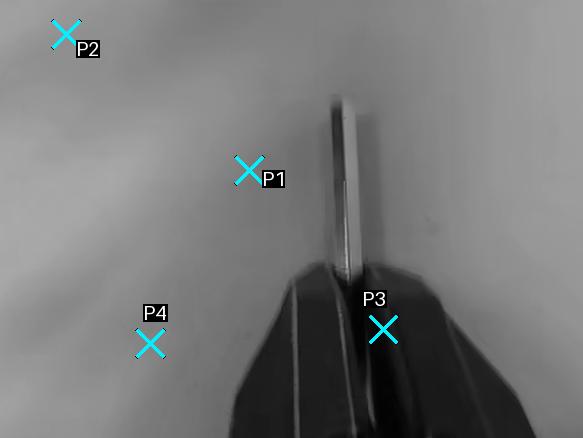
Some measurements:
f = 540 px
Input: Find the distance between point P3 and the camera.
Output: 7.2 cm
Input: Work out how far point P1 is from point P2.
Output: 4.7 cm
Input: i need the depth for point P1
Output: 10.2 cm
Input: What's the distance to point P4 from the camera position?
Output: 9.4 cm
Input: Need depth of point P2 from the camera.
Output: 10.8 cm
